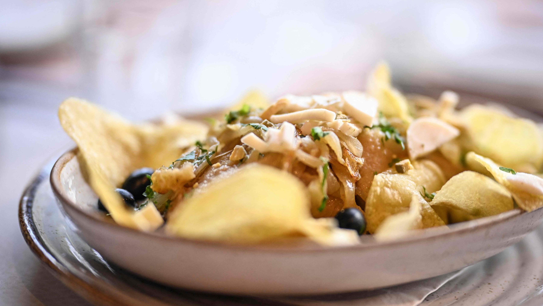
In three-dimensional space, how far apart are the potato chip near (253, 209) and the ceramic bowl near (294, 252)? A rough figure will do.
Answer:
0.02 m
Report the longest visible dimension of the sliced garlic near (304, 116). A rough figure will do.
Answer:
0.03 m
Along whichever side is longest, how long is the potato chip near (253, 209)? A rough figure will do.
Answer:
0.07 m
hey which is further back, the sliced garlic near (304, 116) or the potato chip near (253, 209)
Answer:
The sliced garlic
